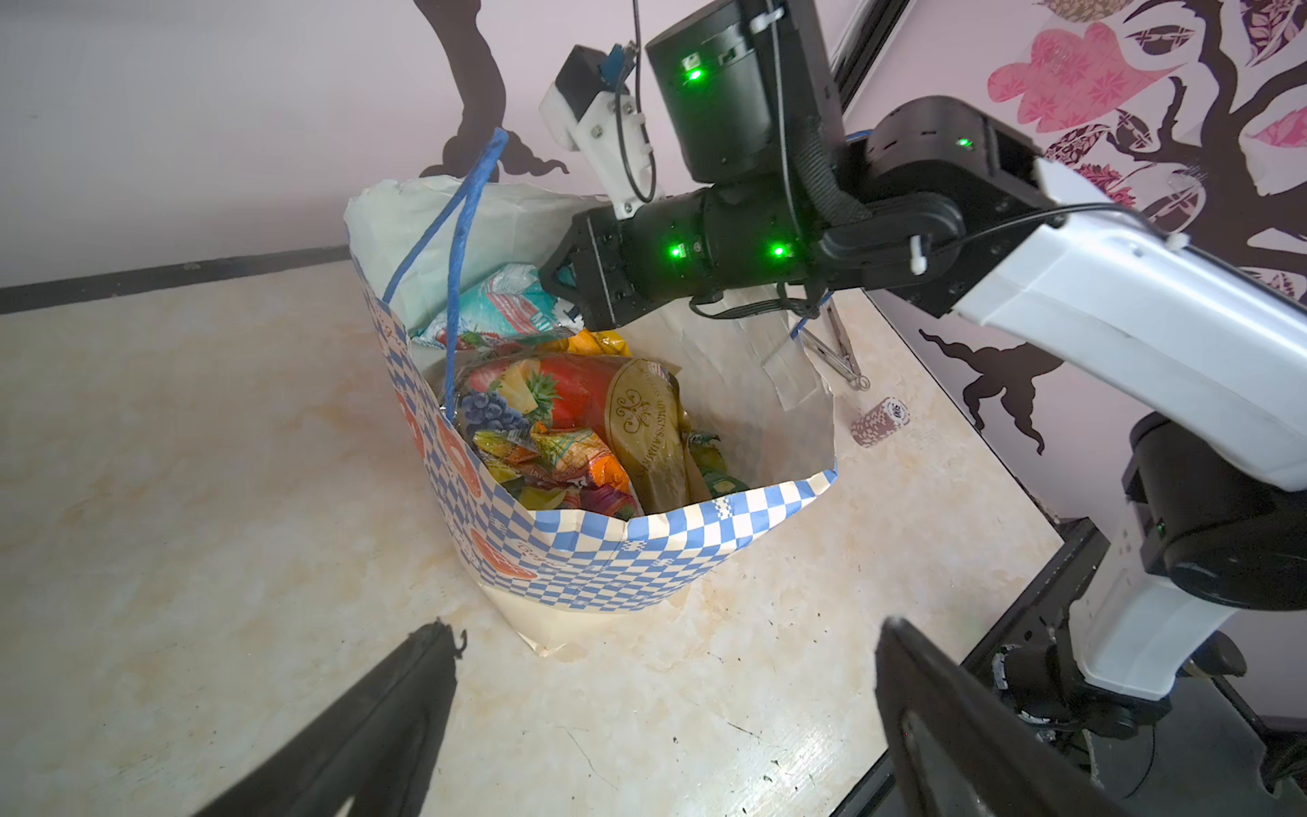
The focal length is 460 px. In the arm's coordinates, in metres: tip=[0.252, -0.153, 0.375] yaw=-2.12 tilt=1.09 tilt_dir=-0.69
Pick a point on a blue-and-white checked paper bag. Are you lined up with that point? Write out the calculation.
Blue-and-white checked paper bag: at (578, 559)
Spot straight below the gripper: (546, 709)
Gap right in the picture ≈ -0.005 m, ignoring height (the point only appears right of the landing spot because of the viewpoint)
Gap up in the picture ≈ 0.056 m
Picture right, in the arm's axes = (cos(yaw), sin(yaw)) = (cos(-2.12), sin(-2.12)) = (-0.522, -0.853)
Picture up, in the arm's axes = (-sin(yaw), cos(yaw)) = (0.853, -0.522)
Move = gap right × picture right + gap up × picture up = -0.005 × (-0.522, -0.853) + 0.056 × (0.853, -0.522) = (0.050, -0.025) m
New position = tip + move = (0.252, -0.153) + (0.050, -0.025) = (0.302, -0.178) m
Distance to move = √(0.050² + (-0.025)²) = 0.056 m
Lined up (within 0.02 m)? 0.056 ≥ 0.02, so no
